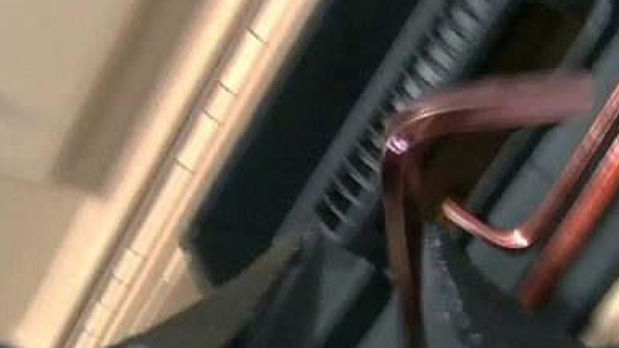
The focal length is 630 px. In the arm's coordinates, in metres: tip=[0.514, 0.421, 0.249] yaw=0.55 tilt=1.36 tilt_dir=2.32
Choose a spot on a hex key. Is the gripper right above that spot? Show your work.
Hex key: at (518, 237)
Going straight down, the gripper lands at: (564, 297)
Error right in the image ≈ -0.014 m
Error up in the image ≈ 0.023 m
Image right, in the arm's axes = (cos(yaw), sin(yaw)) = (cos(0.55), sin(0.55)) = (0.853, 0.523)
Image up, in the arm's axes = (-sin(yaw), cos(yaw)) = (-0.523, 0.853)
Move = error right × image right + error up × image up = -0.014 × (0.853, 0.523) + 0.023 × (-0.523, 0.853) = (-0.024, 0.012) m
New position = tip + move = (0.514, 0.421) + (-0.024, 0.012) = (0.490, 0.433) m
Length of the move = √((-0.024)² + 0.012²) = 0.027 m
Lined up (within 0.02 m)? 0.027 ≥ 0.02, so no
